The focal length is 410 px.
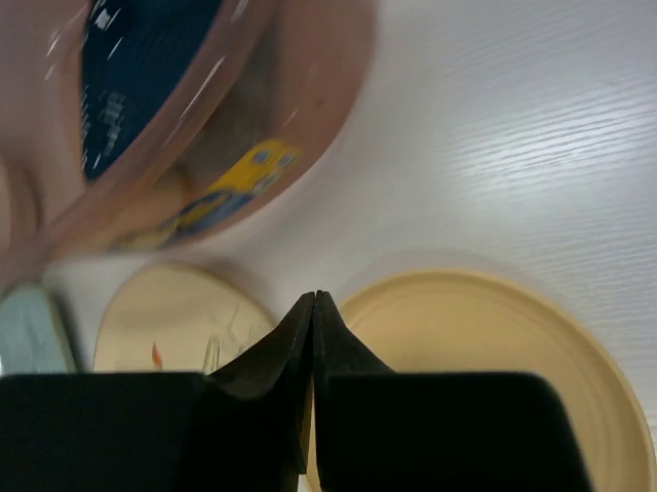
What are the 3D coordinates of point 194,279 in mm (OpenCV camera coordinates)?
(-106, 24, 316)

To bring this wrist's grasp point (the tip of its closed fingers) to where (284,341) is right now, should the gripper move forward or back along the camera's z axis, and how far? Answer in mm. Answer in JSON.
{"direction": "back", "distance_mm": 53}

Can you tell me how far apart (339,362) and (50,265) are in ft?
1.459

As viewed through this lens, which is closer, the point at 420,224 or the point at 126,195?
the point at 126,195

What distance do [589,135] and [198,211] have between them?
230 mm

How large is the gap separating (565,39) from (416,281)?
16.8 cm

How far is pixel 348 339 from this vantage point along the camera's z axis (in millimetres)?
97

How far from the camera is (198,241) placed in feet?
1.066

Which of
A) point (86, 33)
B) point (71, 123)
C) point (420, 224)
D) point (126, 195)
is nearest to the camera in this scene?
point (126, 195)

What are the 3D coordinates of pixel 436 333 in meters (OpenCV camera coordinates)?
(0.067, 0.053, 0.256)

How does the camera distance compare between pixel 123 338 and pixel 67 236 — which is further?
pixel 123 338

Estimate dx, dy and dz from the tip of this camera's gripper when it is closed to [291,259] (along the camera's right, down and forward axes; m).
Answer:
(-0.024, -0.011, 0.154)

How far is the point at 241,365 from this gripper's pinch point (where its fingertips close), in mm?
68

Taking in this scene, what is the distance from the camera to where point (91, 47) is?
342mm

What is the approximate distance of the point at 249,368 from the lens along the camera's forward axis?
3.14 inches

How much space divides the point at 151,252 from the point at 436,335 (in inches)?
9.99

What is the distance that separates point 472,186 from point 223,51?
172 millimetres

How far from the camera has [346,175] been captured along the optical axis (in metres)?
0.288

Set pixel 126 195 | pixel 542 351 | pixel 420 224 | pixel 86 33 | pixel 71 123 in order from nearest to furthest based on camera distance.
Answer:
pixel 126 195
pixel 542 351
pixel 420 224
pixel 86 33
pixel 71 123

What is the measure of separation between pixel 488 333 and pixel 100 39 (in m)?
0.382

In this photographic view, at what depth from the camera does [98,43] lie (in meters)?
0.340

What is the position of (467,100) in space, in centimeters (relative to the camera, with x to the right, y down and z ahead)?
(8.7, -9.4, 25.6)

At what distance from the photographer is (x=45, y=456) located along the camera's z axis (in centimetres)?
3.0

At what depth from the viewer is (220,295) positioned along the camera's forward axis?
0.310 metres

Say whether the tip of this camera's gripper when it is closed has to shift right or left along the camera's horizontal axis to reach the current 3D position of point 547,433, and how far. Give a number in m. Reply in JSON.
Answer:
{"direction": "right", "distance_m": 0.022}

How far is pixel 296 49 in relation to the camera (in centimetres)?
30.5

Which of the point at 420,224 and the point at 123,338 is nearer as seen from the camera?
the point at 420,224
